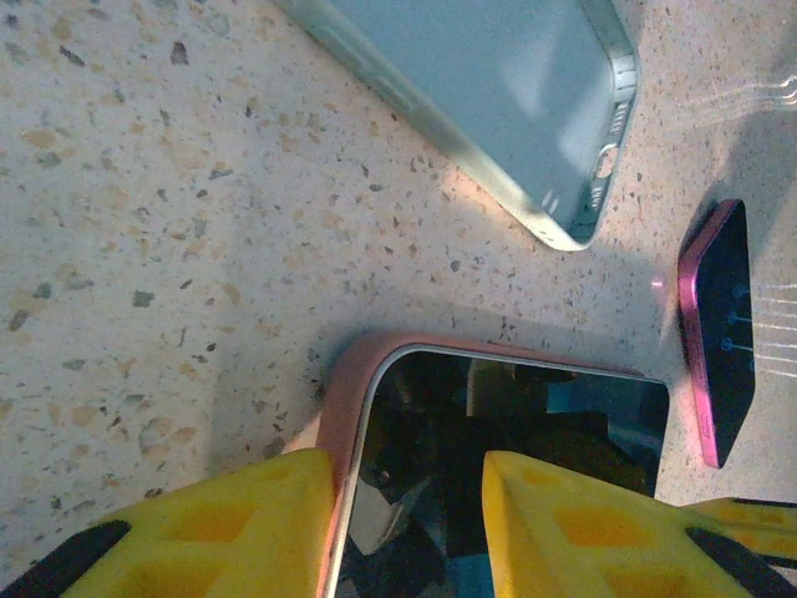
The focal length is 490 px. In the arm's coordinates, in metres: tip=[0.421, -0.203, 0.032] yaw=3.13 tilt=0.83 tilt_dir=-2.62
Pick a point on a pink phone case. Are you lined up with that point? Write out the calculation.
Pink phone case: at (690, 261)
Going straight down, the gripper lands at: (388, 468)
Offset right in the picture ≈ 0.184 m
Offset up in the picture ≈ 0.040 m
Picture right, in the arm's axes = (cos(yaw), sin(yaw)) = (cos(3.13), sin(3.13)) = (-1.000, 0.012)
Picture up, in the arm's axes = (-sin(yaw), cos(yaw)) = (-0.012, -1.000)
Move = offset right × picture right + offset up × picture up = 0.184 × (-1.000, 0.012) + 0.040 × (-0.012, -1.000) = (-0.184, -0.038) m
Goal = tip + move = (0.421, -0.203) + (-0.184, -0.038) = (0.237, -0.241) m
Length of the move = √((-0.184)² + (-0.038)²) = 0.188 m
Lined up (within 0.02 m)? 0.188 ≥ 0.02, so no
